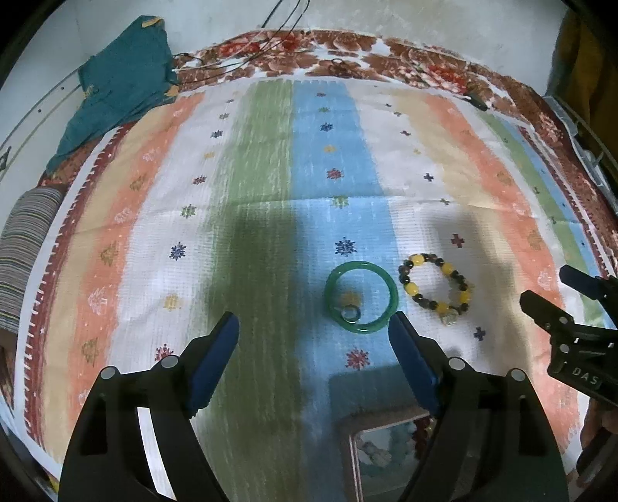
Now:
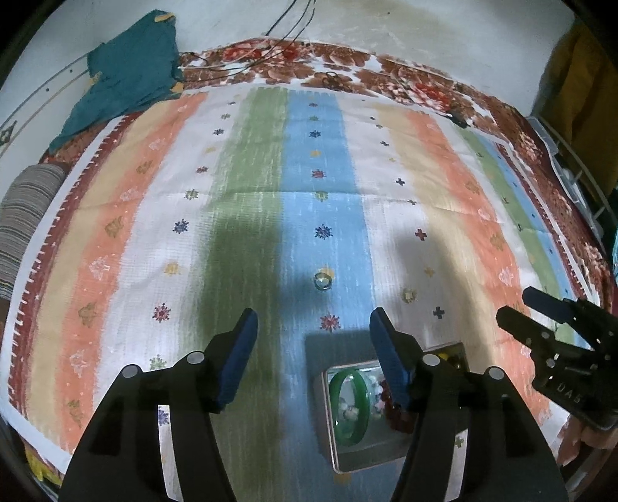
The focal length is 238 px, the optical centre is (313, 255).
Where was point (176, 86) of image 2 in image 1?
[171, 89]
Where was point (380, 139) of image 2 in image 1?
[400, 128]
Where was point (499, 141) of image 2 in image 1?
[520, 123]
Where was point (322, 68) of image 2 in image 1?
[326, 56]
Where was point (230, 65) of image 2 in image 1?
[226, 62]
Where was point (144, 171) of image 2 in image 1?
[138, 187]
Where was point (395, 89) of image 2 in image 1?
[407, 72]
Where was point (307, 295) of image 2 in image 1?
[329, 328]
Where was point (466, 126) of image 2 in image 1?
[486, 108]
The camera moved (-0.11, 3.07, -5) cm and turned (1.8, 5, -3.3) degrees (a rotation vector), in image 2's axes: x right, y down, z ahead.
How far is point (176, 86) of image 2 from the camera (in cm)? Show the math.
In image 1: (171, 89)
Lens distortion: too large to triangulate
Depth ~ 48.3 cm
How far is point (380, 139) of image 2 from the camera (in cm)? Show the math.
In image 1: (400, 128)
Lens distortion: too large to triangulate
Depth ~ 43.4 cm
